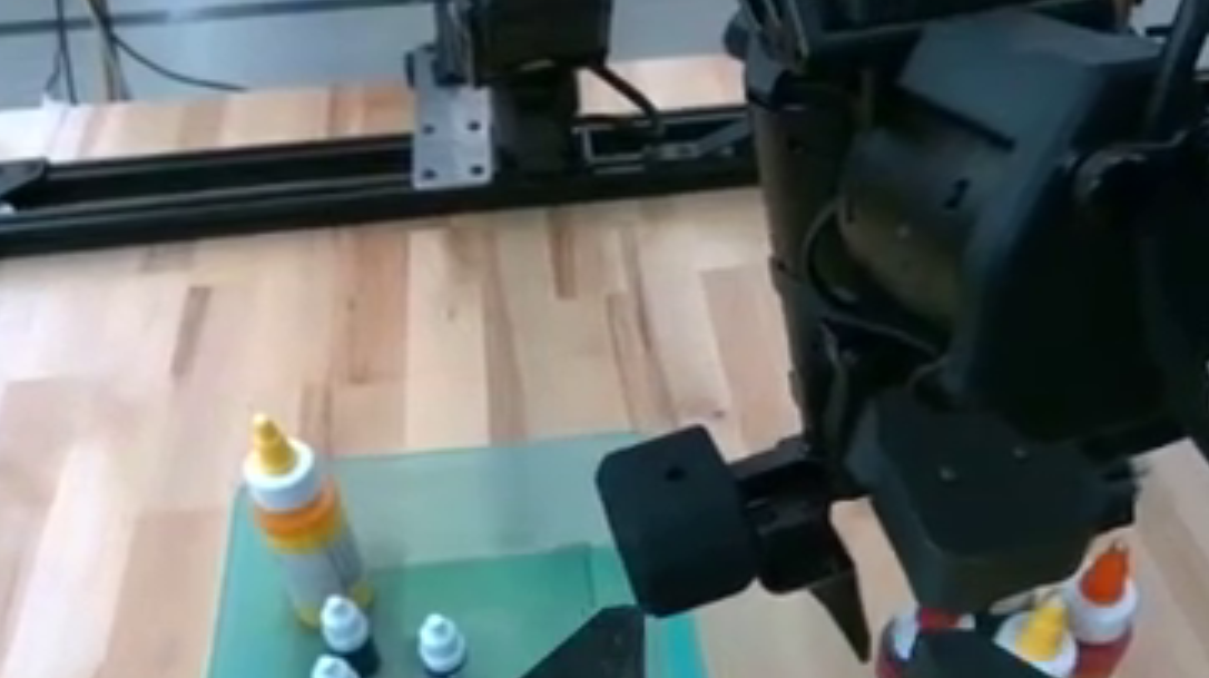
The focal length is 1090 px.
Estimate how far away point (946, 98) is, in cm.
21.7
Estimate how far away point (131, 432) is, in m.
0.57
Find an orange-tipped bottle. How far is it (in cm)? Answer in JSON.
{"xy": [1100, 616], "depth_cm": 38.4}
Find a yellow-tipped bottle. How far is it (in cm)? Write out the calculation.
Position in the image: (298, 512)
Endpoints: (263, 531), (339, 497)
Size in pixels = √((339 - 263)² + (531 - 497)²) = 83 px
Actual size ≈ 3.3 cm
Distance = focal length × actual size / size in pixels = 1090 × 3.3 / 83 = 43.3 cm
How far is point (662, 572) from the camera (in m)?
0.31
